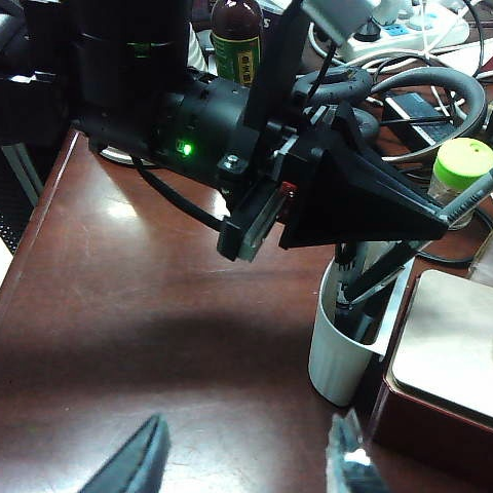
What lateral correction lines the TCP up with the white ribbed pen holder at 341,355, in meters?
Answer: Best guess: 0.039 m to the right.
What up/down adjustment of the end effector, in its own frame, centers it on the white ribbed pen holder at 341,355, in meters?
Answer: It's 0.132 m down in the gripper's frame.
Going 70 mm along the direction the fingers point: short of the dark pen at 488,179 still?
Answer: Yes
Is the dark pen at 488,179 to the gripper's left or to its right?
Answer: Right, I think.
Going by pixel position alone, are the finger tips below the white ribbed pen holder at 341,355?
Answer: Yes.
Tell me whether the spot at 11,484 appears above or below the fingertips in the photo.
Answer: In the photo, the spot at 11,484 is below the fingertips.
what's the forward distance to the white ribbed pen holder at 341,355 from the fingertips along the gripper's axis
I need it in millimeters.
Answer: Approximately 154 mm.
